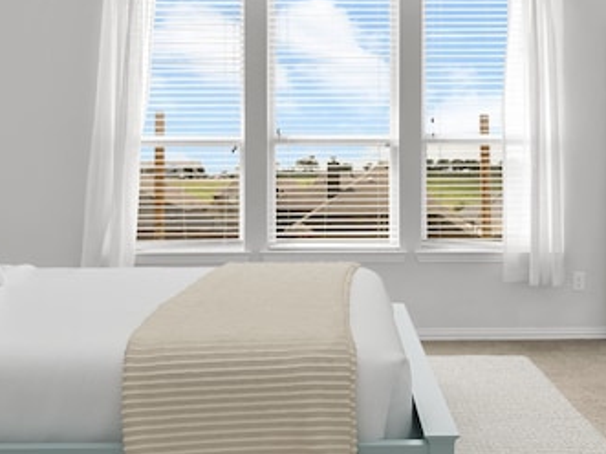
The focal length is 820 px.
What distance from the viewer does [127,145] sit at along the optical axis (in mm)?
4981

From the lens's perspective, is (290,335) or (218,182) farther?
(218,182)

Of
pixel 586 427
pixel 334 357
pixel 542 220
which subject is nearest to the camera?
pixel 334 357

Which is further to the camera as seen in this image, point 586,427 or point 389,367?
point 586,427

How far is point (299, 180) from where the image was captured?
5.18 meters

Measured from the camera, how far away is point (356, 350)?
7.07ft

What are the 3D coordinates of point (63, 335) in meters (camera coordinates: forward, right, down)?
(2.29, -0.65, 0.30)

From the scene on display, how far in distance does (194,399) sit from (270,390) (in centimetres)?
19

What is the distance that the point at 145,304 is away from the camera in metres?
2.81

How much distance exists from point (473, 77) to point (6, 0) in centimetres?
295

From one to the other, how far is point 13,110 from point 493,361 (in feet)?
10.7

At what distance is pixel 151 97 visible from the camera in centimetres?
515

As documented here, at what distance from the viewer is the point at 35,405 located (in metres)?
2.14

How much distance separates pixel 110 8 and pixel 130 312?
286 centimetres

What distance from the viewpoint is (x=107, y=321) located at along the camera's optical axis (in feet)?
8.20

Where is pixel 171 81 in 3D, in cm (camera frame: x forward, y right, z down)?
(514, -83, -92)

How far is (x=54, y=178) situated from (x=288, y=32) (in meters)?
1.72

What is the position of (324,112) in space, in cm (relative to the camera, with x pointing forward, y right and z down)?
(513, 14, -72)

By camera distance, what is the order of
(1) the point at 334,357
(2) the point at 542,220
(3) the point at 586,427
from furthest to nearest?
(2) the point at 542,220 → (3) the point at 586,427 → (1) the point at 334,357

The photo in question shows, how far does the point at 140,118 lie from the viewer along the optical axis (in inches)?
197

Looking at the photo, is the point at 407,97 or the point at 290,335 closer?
the point at 290,335

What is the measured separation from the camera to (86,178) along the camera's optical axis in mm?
5107

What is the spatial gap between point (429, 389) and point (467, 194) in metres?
2.81
